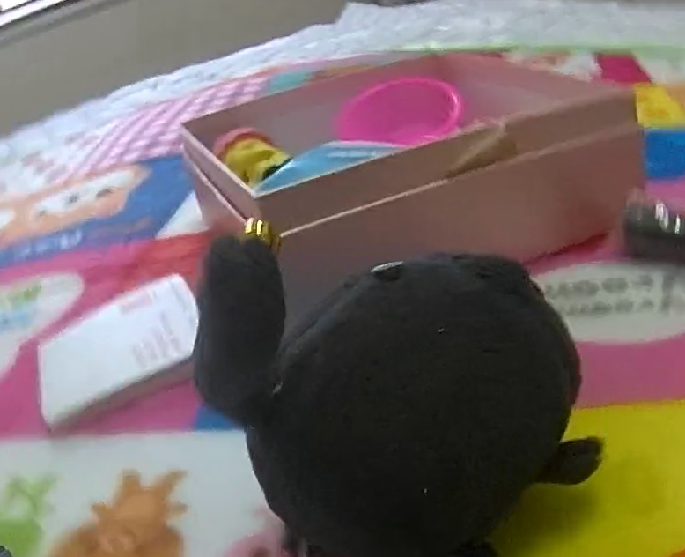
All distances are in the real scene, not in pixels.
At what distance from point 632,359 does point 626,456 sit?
49 mm

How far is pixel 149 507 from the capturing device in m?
0.194

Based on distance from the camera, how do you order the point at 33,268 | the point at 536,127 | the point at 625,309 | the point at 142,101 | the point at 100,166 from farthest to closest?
the point at 142,101
the point at 100,166
the point at 33,268
the point at 536,127
the point at 625,309

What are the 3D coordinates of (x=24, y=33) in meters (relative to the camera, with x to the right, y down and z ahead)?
(-1.036, -0.888, 1.984)

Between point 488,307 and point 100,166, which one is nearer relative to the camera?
point 488,307

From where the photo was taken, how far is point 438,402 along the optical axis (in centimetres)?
13.3

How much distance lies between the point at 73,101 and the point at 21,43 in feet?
0.940

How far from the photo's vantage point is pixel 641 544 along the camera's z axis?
14.6cm

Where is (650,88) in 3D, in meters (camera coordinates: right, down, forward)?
(0.259, -0.165, 0.495)

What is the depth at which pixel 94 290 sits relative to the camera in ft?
1.184

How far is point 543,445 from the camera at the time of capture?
14.0cm

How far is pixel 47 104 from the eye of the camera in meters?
2.090

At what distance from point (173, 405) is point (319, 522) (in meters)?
0.123

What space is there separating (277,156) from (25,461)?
227 mm

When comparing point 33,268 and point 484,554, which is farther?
point 33,268

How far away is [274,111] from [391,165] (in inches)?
7.45

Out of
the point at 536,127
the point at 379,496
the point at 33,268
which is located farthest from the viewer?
the point at 33,268

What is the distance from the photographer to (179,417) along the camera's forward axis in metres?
0.236

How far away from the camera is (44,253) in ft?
1.481

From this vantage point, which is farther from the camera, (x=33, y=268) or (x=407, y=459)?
(x=33, y=268)

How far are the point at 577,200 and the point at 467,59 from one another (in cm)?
16.9

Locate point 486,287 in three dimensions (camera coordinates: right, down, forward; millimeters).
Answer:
(31, 1, 143)

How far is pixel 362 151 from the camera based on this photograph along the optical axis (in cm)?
31.7
